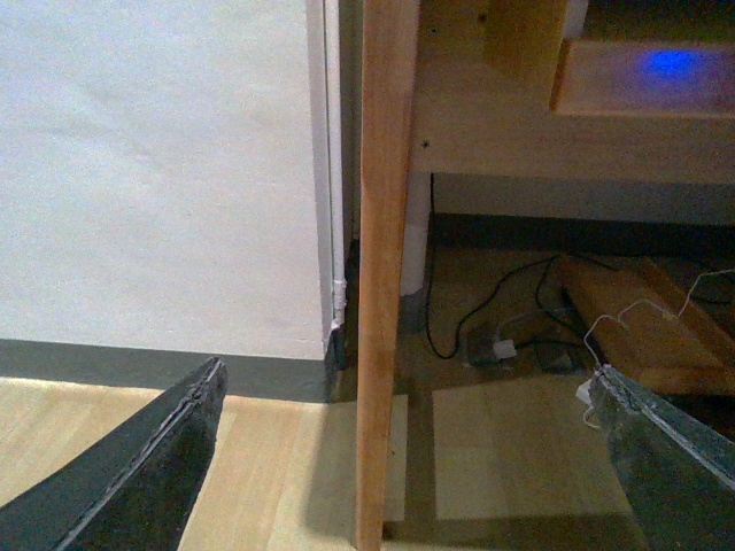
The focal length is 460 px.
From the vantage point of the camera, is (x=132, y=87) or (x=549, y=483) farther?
(x=549, y=483)

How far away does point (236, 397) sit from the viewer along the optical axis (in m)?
0.94

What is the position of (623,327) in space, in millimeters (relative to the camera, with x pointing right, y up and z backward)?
(516, -92, -919)

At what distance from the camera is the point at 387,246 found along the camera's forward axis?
0.39 m

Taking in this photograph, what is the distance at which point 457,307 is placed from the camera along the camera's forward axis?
1.20 m

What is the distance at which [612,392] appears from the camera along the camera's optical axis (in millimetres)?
94

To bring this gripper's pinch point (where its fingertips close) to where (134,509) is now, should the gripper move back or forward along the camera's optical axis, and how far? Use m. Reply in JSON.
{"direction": "back", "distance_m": 0.032}

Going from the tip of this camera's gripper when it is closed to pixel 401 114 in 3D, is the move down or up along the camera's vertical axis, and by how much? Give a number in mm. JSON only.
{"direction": "up", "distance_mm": 140}

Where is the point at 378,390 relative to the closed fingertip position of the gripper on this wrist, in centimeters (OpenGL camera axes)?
(0.3, -9.3, -38.3)

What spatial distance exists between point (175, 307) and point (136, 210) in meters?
0.20

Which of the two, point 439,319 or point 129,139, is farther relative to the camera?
point 439,319

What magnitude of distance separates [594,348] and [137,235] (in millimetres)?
952

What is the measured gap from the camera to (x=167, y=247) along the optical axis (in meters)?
0.77

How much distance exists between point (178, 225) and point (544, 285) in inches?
38.29

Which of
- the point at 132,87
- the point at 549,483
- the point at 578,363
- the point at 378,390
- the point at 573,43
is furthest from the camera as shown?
the point at 578,363

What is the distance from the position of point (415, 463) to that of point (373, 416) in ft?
1.17

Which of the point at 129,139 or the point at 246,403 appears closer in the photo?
the point at 129,139

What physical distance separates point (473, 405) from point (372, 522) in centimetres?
40.4

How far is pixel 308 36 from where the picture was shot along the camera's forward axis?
597 mm

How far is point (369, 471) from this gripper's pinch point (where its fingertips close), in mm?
492

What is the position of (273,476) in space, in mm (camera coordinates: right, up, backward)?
(-162, -339, -794)

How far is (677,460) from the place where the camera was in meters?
0.08

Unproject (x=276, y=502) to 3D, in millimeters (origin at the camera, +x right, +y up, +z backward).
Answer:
(-150, -363, -751)

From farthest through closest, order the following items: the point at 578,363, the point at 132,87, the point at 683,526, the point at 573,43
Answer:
the point at 578,363, the point at 132,87, the point at 573,43, the point at 683,526

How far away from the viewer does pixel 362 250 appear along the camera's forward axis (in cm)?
40.2

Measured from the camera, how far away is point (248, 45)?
1.949ft

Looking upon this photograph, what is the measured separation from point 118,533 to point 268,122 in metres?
0.65
